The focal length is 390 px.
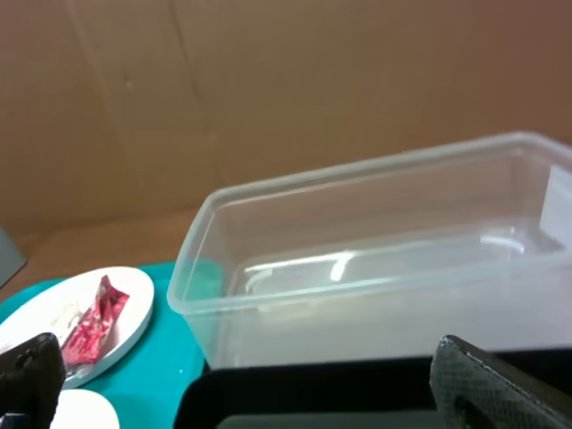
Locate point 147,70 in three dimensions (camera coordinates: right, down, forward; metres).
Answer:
(-0.205, -0.212, 0.551)

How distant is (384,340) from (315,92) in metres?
0.393

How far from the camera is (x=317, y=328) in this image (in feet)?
0.861

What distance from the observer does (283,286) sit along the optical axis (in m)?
0.409

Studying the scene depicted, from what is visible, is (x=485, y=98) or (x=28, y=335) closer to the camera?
(x=28, y=335)

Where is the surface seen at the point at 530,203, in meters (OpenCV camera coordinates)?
(0.228, -0.011, 0.386)

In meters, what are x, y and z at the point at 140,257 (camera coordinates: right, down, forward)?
(-0.208, 0.062, 0.532)

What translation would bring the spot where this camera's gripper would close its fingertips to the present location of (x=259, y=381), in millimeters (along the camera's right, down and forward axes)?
(-9, 83, 175)

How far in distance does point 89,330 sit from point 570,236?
433 millimetres

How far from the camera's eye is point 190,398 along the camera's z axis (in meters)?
0.258

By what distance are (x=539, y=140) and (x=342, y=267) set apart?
0.210m

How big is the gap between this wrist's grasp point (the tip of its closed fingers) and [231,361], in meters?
0.213

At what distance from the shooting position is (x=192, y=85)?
1.837 feet

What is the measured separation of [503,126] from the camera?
0.581 meters

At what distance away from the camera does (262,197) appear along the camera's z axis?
40.7 cm

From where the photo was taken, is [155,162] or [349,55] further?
[155,162]

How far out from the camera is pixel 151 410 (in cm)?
30.0

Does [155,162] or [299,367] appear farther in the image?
[155,162]

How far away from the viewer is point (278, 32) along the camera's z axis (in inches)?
20.68

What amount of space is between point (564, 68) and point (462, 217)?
291 millimetres

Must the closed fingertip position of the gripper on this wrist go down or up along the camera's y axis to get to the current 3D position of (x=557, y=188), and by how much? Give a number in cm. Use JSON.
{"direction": "up", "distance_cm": 5.6}

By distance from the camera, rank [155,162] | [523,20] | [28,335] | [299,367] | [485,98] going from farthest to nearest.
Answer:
1. [155,162]
2. [485,98]
3. [523,20]
4. [28,335]
5. [299,367]

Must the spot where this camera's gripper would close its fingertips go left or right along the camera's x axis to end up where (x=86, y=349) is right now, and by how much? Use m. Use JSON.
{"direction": "left", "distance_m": 0.172}

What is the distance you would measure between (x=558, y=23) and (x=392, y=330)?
0.486 meters

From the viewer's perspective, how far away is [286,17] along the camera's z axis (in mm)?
516

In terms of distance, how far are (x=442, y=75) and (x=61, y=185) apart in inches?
24.89

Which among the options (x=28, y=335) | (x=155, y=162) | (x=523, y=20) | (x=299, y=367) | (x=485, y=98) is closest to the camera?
(x=299, y=367)
